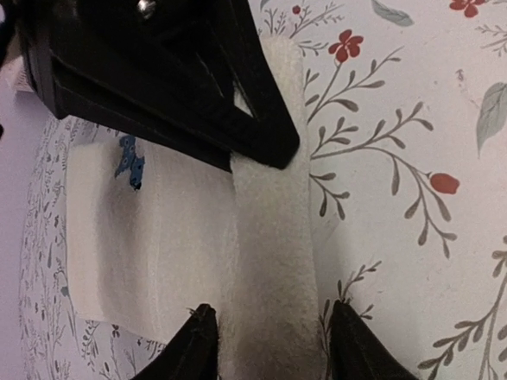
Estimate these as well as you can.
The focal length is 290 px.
How far ahead, along the approach direction, is the small blue dog motif @ <131, 163> from the gripper fingers? 10.2 cm
Move the end effector until it points at the small blue dog motif @ <131, 163> — how far in each direction, sideways and vertical? Left by 9.5 cm, up by 1.2 cm
